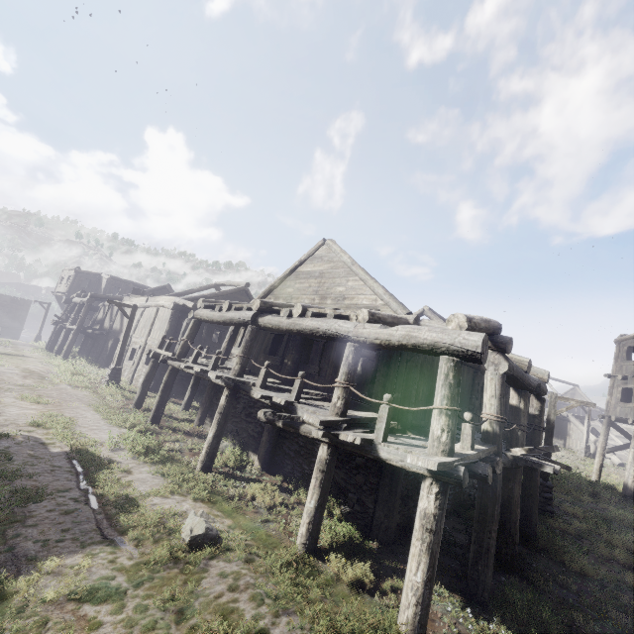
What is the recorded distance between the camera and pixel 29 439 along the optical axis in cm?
859

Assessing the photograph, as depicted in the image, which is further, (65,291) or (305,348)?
(65,291)

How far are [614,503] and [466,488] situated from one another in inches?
466

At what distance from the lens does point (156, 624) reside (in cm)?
409

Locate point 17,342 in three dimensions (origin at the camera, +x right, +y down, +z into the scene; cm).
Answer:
(-2598, 219, 2748)

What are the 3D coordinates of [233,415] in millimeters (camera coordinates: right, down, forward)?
(-3418, 4025, 12945)

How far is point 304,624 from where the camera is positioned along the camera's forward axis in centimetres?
450

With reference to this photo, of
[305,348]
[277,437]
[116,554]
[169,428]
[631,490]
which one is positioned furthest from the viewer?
[631,490]

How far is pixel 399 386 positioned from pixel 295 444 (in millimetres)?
4248

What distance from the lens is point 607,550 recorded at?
385 inches

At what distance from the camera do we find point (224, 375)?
9.66 m

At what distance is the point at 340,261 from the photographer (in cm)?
1221

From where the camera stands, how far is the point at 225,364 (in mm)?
14695

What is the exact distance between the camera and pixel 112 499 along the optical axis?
6738 mm

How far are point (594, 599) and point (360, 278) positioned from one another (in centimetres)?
1000

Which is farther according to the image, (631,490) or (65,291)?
(65,291)

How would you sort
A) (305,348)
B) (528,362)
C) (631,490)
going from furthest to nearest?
(631,490), (305,348), (528,362)

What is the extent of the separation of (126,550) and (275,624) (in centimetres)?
280

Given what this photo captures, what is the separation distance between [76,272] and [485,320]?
128 ft

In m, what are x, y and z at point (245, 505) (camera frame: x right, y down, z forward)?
(-1.85, 4.86, 8.16)

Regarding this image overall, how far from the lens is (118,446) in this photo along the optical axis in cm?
922

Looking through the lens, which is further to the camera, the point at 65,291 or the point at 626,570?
the point at 65,291

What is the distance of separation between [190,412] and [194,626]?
41.5 ft
